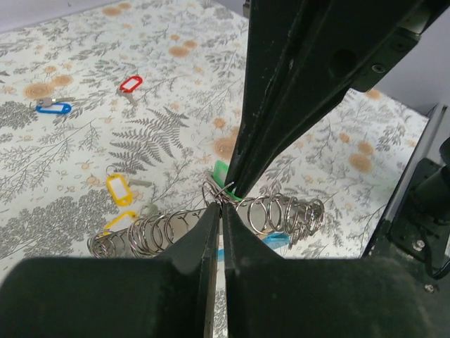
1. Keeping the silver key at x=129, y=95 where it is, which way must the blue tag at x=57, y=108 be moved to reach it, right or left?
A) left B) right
B) right
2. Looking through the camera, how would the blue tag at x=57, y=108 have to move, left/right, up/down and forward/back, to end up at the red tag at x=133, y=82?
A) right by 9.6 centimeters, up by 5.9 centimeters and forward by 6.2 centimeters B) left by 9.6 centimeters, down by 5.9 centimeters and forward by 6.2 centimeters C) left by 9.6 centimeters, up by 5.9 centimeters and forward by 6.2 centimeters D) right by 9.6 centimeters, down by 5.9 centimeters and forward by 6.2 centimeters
A) right by 9.6 centimeters, up by 5.9 centimeters and forward by 6.2 centimeters
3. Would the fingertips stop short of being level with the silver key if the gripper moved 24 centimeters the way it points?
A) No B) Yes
B) Yes
